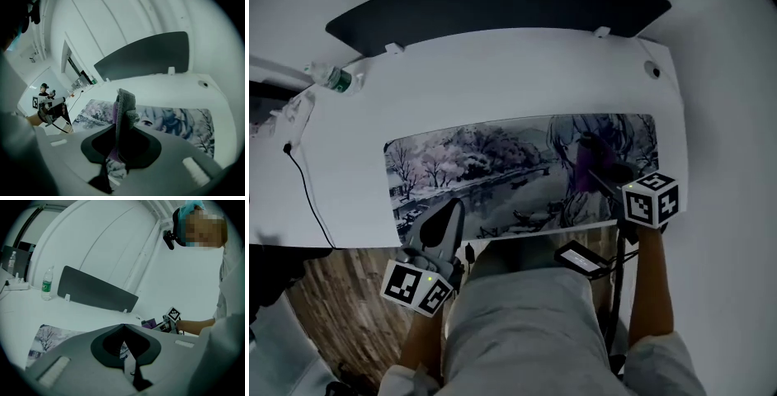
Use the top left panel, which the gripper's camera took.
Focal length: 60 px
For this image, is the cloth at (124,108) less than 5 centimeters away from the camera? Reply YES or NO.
NO

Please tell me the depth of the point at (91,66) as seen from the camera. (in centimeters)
approx. 76.7 centimeters

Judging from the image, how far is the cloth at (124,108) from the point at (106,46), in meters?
approx. 0.667 meters

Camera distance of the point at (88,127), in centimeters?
approx. 28.3 centimeters

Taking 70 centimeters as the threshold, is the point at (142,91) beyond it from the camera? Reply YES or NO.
NO

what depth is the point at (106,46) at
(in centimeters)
approx. 46.4 centimeters

